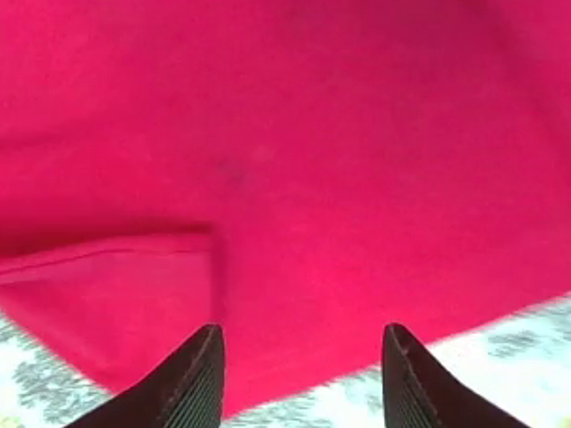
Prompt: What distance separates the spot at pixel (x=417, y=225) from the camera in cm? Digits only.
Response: 23.6

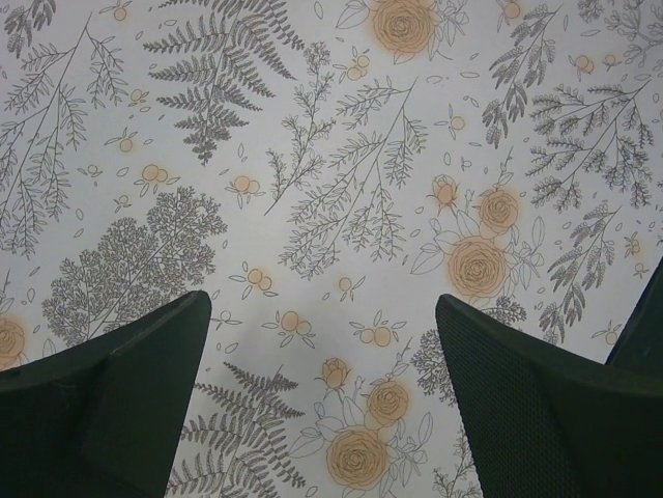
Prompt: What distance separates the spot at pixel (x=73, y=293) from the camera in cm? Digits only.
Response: 25.8

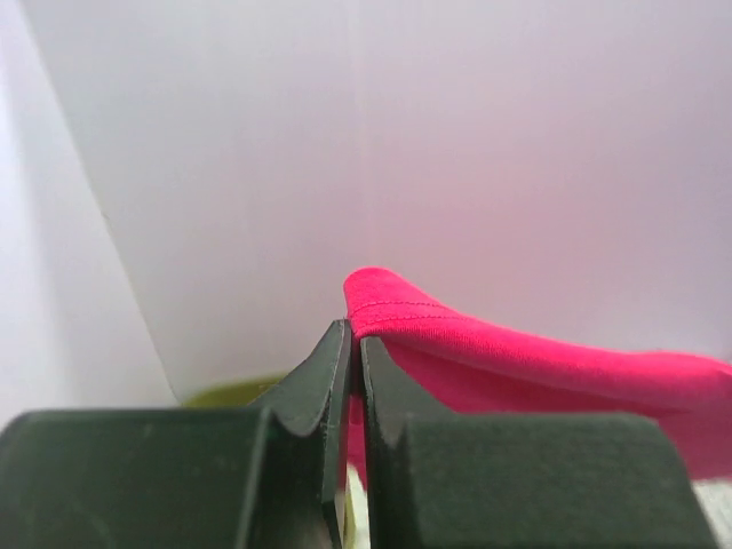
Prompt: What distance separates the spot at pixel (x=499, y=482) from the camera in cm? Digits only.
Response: 3.0

